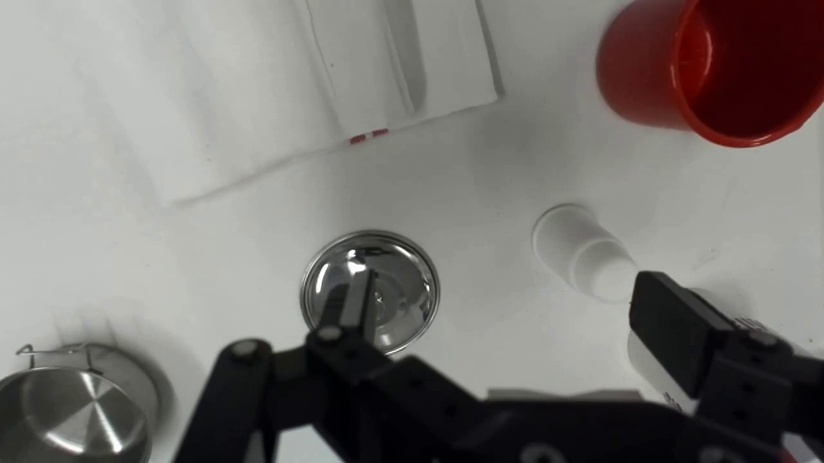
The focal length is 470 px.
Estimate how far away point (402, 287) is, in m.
0.320
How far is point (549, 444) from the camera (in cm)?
7.7
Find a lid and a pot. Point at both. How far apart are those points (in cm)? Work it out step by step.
Lid: pixel (405, 277), depth ~ 31.9 cm
Pot: pixel (91, 406), depth ~ 31.5 cm
Offset across the image ~ 22.6 cm
Depth offset = 31.9 - 31.5 = 0.4 cm
Total distance = sqrt(offset across the image**2 + depth offset**2) = sqrt(22.6**2 + 0.4**2) = 22.6 cm
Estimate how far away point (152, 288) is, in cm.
30.2
